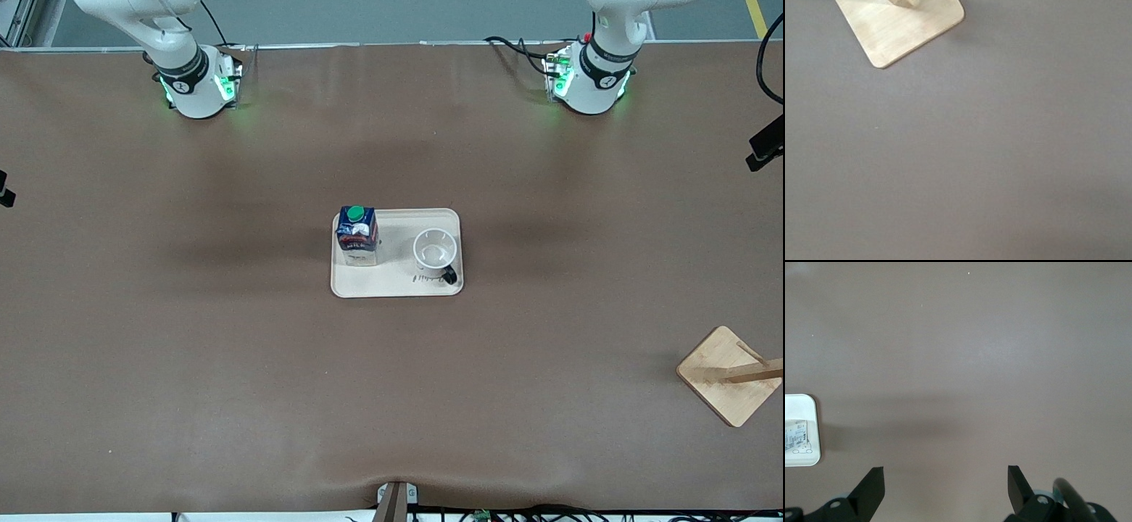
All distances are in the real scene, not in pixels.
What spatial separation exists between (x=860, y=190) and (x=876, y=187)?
27 millimetres

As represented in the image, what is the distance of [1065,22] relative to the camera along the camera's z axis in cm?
61.8

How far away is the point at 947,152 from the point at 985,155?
5.9 centimetres

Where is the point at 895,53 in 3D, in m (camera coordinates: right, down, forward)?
(-0.095, -0.114, 0.640)

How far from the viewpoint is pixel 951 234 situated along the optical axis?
642mm

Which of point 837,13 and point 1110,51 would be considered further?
point 837,13

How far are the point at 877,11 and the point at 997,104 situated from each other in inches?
8.97

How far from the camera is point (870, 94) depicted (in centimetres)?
65.4

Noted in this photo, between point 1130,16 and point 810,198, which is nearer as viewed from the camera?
point 1130,16

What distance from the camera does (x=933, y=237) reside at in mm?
646

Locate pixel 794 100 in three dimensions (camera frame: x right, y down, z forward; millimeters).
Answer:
(-260, -45, 668)

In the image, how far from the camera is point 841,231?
2.175 ft

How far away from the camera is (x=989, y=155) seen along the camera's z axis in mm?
634

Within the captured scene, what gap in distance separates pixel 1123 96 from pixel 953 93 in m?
0.259

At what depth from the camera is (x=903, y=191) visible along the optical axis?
65.0cm

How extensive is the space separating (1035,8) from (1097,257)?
39.8 cm

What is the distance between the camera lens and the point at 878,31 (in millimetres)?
642

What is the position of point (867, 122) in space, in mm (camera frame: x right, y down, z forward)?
(-144, -10, 655)

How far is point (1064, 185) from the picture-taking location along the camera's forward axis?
0.621 metres

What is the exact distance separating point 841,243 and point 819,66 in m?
0.288

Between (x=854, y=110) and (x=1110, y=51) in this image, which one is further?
(x=854, y=110)
